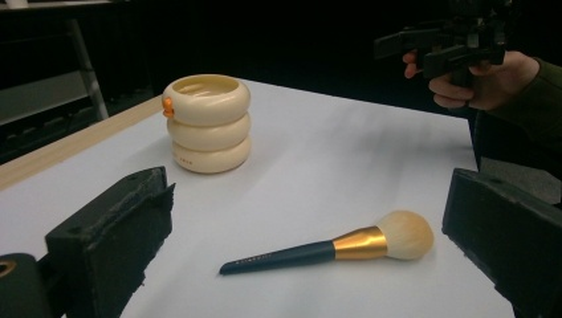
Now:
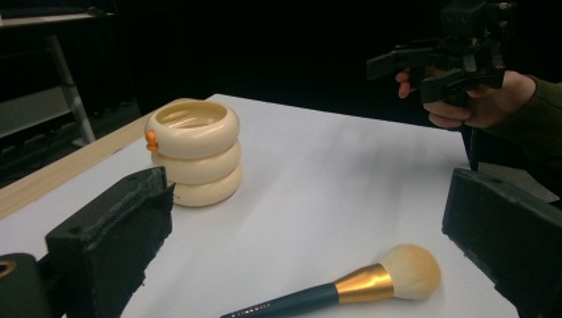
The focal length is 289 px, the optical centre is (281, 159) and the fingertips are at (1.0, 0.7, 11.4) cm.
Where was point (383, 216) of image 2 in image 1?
[384, 190]
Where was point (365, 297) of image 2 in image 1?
[360, 254]
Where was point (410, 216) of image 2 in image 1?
[409, 192]
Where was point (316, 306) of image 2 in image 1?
[314, 260]
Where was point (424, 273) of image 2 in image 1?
[417, 234]
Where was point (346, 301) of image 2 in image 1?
[342, 257]
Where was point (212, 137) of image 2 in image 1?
[224, 106]
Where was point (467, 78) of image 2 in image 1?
[469, 54]
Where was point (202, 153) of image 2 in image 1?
[214, 120]
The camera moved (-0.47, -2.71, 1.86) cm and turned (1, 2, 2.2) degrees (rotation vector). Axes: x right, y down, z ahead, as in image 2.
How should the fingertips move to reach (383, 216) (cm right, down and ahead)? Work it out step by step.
In image 1: (384, 190)
Lens distortion: small
Without the rotation = (384, 190) rotated by (-1, -2, -2.2) degrees = (374, 191)
Parallax in y = 191 - 216 = -25 px
Pixels from centre = 191 - 159 = 32 px
Depth = (focal length * move down - pixels from centre * move ahead) / parallax = (289 * (-2.71) - 32 * 1.86) / (-25) = (-783.19 - 59.52) / (-25) = -842.71 / (-25) = 33.7 cm
Right of the camera = (x - centre x) * depth / focal length = (383 - 281) * 33.7 / 289 = 11.9 cm
Down from the camera = (y - centre y) * depth / focal length = (216 - 159) * 33.7 / 289 = 6.6 cm
From the fingertips = (right, down, depth) - fingertips = (11.9, 6.6, 33.7) - (1.0, 0.7, 11.4) = (10.9, 5.9, 22.3) cm
Would the fingertips close on that exact spot? no
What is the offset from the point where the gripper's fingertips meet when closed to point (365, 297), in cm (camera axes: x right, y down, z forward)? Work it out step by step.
In image 1: (360, 254)
Lens distortion: small
Without the rotation = (360, 254) rotated by (-1, -2, -2.2) degrees = (353, 256)
Parallax in y = 256 - 297 = -41 px
Pixels from centre = 256 - 159 = 97 px
Depth = (focal length * move down - pixels from centre * move ahead) / parallax = (289 * (-2.71) - 97 * 1.86) / (-41) = (-783.19 - 180.42) / (-41) = -963.61 / (-41) = 23.5 cm
Right of the camera = (x - centre x) * depth / focal length = (365 - 281) * 23.5 / 289 = 6.8 cm
Down from the camera = (y - centre y) * depth / focal length = (297 - 159) * 23.5 / 289 = 11.2 cm
From the fingertips = (right, down, depth) - fingertips = (6.8, 11.2, 23.5) - (1.0, 0.7, 11.4) = (5.8, 10.5, 12.1) cm
Would the fingertips close on that exact spot? no
